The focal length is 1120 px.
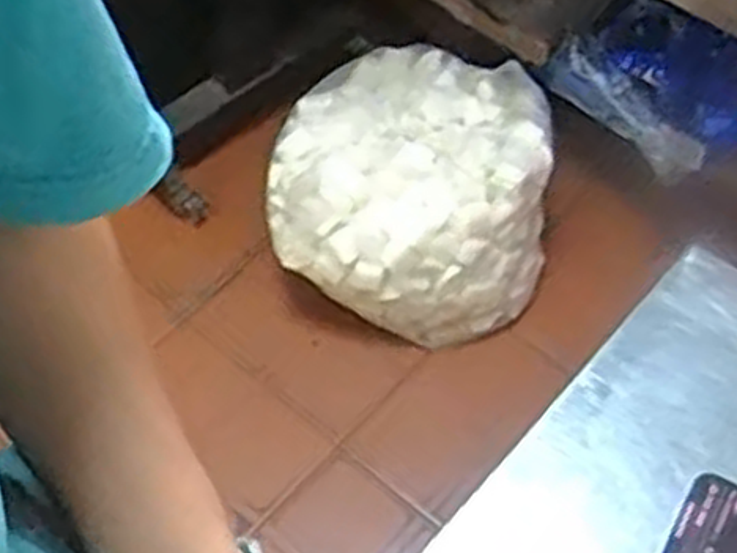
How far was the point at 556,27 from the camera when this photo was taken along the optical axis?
174.6 centimetres

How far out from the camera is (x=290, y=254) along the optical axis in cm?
151.0

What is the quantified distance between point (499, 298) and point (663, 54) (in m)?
0.416

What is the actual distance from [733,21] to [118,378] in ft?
3.591

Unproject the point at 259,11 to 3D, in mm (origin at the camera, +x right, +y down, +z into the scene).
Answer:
(-191, -460, 1935)

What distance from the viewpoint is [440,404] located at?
1.598 meters

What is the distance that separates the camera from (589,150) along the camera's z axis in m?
1.683

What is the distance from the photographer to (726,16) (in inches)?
51.92

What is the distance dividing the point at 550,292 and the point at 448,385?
21.8cm

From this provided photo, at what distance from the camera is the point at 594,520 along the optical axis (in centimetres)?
62.8

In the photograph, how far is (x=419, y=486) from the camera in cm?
152.4

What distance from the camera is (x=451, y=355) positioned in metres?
1.631

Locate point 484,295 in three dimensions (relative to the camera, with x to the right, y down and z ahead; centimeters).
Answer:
(16.1, 2.6, 156.5)

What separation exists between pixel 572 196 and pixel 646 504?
1.090 meters

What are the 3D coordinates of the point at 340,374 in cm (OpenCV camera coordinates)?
(-4.1, 14.2, 164.1)

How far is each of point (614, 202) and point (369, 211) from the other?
1.415 ft

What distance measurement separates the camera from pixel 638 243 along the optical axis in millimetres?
1675
